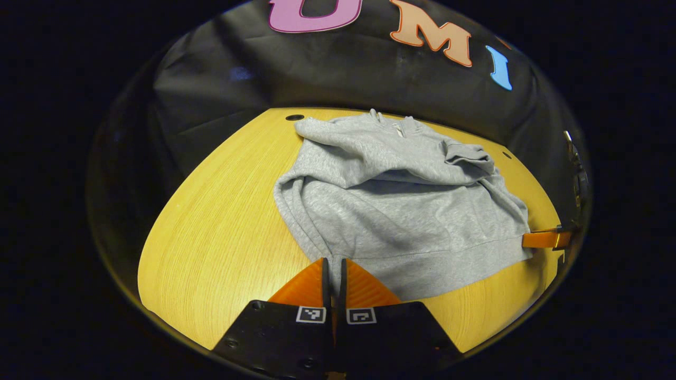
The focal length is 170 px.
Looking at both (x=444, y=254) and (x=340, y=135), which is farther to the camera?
(x=340, y=135)

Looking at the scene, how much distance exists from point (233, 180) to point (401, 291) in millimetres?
281

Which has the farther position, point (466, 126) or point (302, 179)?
point (466, 126)

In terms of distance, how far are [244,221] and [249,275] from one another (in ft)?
0.248

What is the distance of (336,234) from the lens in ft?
0.538

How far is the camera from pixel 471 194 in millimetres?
219

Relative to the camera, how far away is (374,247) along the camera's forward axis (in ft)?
0.510

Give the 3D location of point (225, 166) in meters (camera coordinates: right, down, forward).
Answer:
(-0.207, -0.056, 0.260)

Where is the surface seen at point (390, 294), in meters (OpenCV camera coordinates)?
(0.032, 0.071, 0.083)

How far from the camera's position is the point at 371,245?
0.516ft

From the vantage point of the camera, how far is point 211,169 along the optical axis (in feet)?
0.831

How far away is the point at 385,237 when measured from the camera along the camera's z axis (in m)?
0.159

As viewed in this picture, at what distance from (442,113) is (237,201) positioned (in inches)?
25.36

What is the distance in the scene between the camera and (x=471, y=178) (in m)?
0.211

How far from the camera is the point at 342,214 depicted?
182 millimetres

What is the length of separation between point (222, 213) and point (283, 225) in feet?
0.304

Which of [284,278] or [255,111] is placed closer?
[284,278]

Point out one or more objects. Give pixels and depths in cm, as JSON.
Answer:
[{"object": "grey sweatshirt", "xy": [401, 211], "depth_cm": 19.0}, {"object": "yellow wooden table", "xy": [222, 238], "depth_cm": 16.1}, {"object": "cuff", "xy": [470, 155], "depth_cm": 20.0}]
